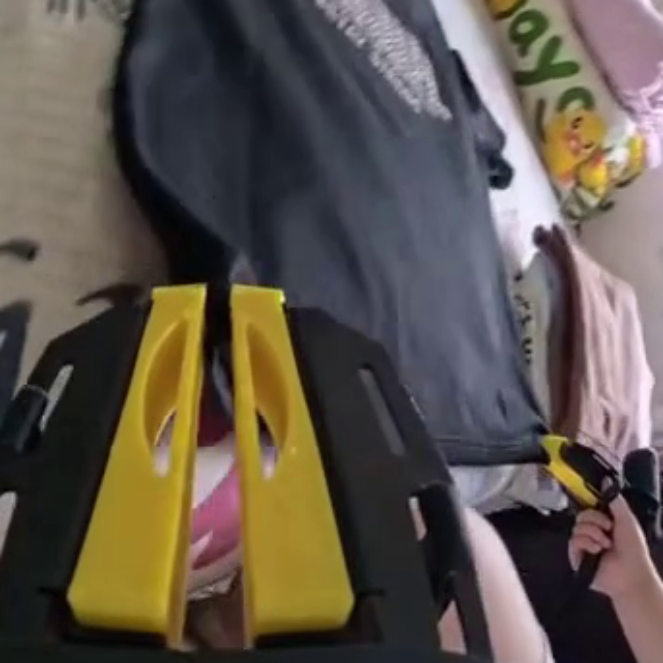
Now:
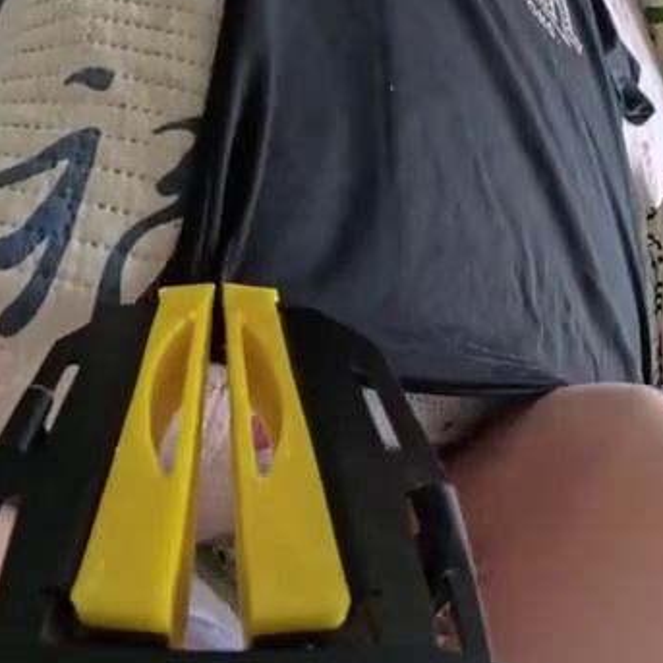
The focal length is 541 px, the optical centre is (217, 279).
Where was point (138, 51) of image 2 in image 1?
[56, 220]
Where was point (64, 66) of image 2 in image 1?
out of view
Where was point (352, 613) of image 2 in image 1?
on the gripper
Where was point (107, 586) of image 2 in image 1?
on the gripper
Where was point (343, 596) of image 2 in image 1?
on the gripper
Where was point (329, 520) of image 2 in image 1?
on the gripper
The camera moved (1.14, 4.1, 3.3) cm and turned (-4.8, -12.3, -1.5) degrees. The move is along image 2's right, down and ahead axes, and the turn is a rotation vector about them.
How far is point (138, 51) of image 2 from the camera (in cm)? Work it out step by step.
Match in image 1: (56, 220)
Lens distortion: too large to triangulate
Depth ≈ 19.2 cm
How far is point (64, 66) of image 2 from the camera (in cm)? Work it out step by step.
Match in image 1: out of view, so can't triangulate
Depth ≈ 18.9 cm
